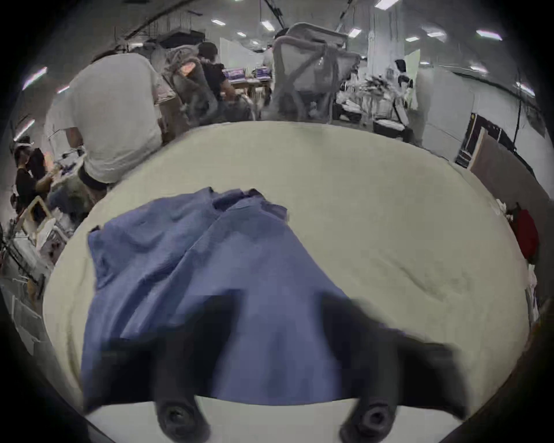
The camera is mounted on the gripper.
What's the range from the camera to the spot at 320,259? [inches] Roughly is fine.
8 in.

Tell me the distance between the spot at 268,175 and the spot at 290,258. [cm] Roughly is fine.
23 cm.

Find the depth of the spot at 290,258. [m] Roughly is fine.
0.20 m.

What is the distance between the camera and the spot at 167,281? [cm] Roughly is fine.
16 cm.

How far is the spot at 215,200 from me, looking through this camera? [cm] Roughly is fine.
27 cm.

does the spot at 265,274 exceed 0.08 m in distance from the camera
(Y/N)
Y.

